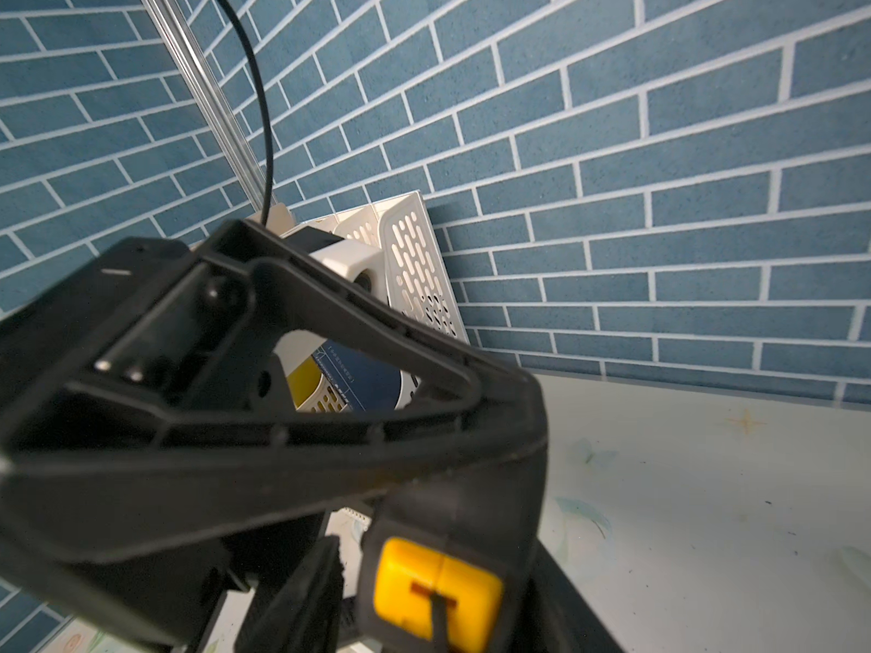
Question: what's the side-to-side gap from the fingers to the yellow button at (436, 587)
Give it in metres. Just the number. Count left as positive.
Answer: -0.004

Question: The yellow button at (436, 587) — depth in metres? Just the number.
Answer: 0.073

